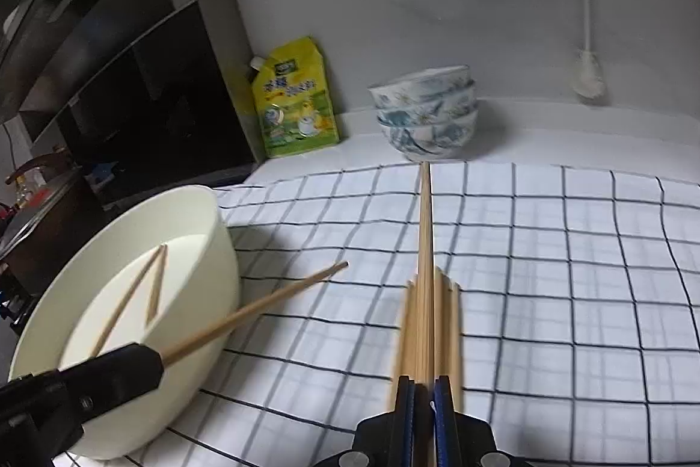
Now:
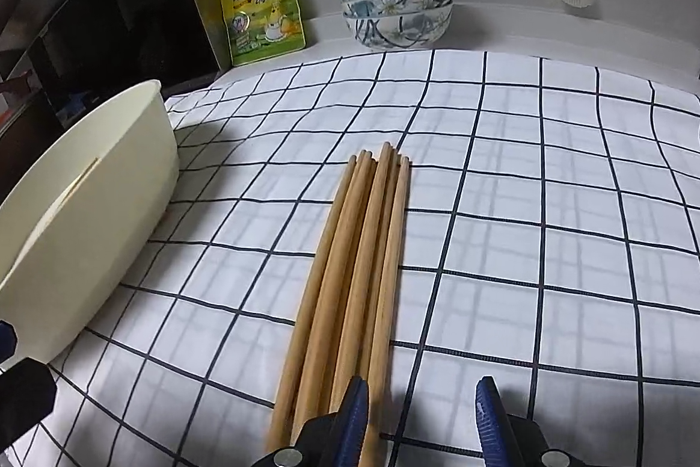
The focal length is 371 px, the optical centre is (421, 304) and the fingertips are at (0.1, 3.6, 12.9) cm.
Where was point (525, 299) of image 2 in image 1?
[562, 411]
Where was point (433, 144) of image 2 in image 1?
[476, 267]
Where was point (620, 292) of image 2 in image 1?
[635, 397]
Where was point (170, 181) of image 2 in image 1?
[236, 293]
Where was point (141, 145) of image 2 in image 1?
[213, 266]
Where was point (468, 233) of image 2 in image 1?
[514, 356]
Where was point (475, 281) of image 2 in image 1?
[522, 399]
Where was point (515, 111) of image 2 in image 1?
[543, 225]
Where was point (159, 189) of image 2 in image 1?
[229, 302]
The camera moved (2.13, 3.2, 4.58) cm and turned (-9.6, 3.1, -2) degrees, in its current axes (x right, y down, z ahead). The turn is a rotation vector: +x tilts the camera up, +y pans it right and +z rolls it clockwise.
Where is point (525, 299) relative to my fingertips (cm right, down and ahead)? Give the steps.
Same point in image 1: (562, 411)
Lens distortion: too large to triangulate
Estimated depth ≈ 16.0 cm
Right of the camera = (x - centre x) × depth / focal length = (525 - 421) × 16.0 / 371 = 4.5 cm
Down from the camera = (y - centre y) × depth / focal length = (299 - 304) × 16.0 / 371 = -0.2 cm
Offset = (right, down, depth) - fingertips = (4.5, -0.2, 16.0) - (0.1, 3.6, 12.9) = (4.4, -3.8, 3.1) cm
Is that point where the fingertips would close? no
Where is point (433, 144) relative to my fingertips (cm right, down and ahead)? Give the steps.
Same point in image 1: (476, 267)
Lens distortion: too large to triangulate
Estimated depth ≈ 22.9 cm
Right of the camera ≈ 0.8 cm
Down from the camera ≈ -10.6 cm
Offset = (right, down, depth) - fingertips = (0.8, -10.6, 22.9) - (0.1, 3.6, 12.9) = (0.7, -14.2, 10.0) cm
Is that point where the fingertips would close? no
